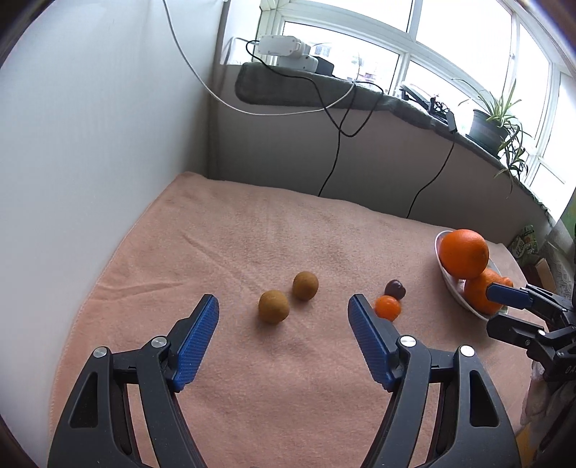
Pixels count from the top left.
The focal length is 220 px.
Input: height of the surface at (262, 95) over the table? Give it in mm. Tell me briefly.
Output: The surface at (262, 95) is 126 millimeters above the table.
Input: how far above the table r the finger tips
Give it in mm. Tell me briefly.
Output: To bring its tips level with the table, the hand must descend 63 millimeters.
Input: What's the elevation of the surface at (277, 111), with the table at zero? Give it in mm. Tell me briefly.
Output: The surface at (277, 111) is 97 millimeters above the table.
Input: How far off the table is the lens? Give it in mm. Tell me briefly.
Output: The lens's height over the table is 176 millimeters.
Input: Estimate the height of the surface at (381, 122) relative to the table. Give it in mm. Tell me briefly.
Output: The surface at (381, 122) is 130 millimeters above the table.
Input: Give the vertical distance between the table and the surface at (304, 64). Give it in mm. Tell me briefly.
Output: Measured up from the table, the surface at (304, 64) is at 207 millimeters.
